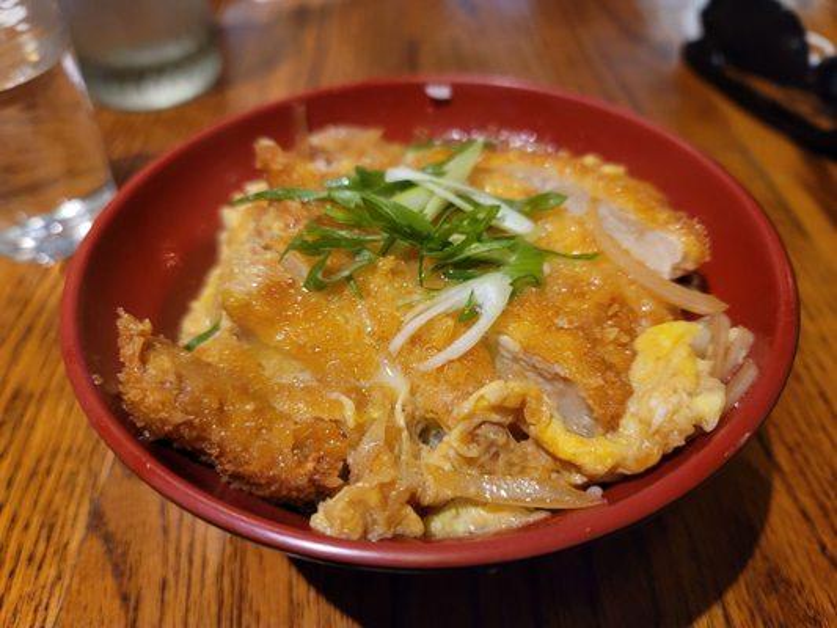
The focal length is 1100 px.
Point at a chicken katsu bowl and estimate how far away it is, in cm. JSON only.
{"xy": [427, 324], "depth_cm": 26.0}
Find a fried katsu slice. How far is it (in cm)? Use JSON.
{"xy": [226, 419], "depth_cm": 24.3}
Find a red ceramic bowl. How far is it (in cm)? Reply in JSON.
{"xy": [181, 253], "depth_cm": 31.4}
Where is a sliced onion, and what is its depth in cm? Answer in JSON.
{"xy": [506, 490], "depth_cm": 24.0}
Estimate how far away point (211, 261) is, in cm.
31.9
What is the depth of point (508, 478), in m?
0.24
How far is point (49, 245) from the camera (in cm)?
35.6
